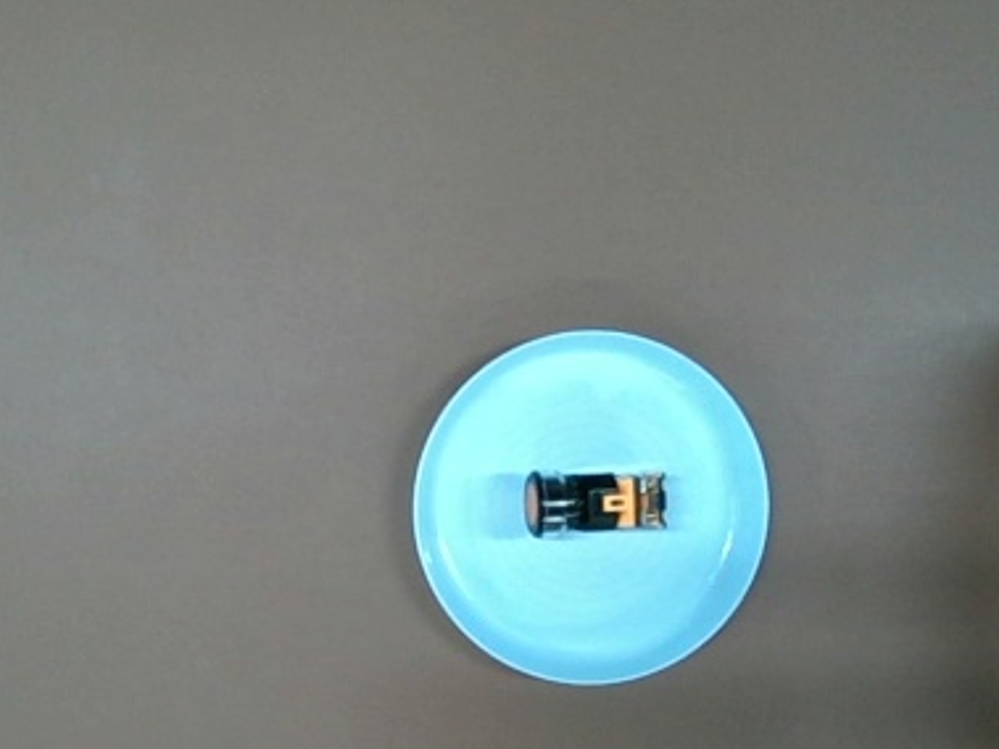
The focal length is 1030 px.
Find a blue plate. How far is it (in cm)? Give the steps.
Pixel: (612, 607)
Edges: (466, 632), (716, 383)
Size in pixels = sqrt((716 - 466)**2 + (632 - 383)**2) = 353 px
Actual size ~ 18.5 cm
Distance from the camera = focal length * actual size / size in pixels = 1030 * 18.5 / 353 = 54.0 cm
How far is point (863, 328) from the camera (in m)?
0.545
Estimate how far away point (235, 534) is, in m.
0.556
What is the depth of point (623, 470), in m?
0.543
